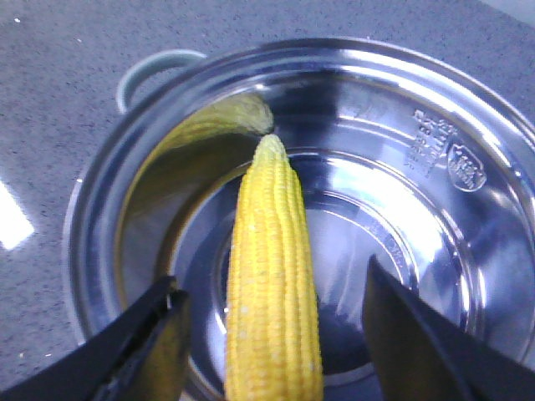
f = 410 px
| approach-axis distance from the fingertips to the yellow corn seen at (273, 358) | 54 millimeters |
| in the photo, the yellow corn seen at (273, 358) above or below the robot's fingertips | below |
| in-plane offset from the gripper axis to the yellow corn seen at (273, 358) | 1 millimeter right, 69 millimeters down |
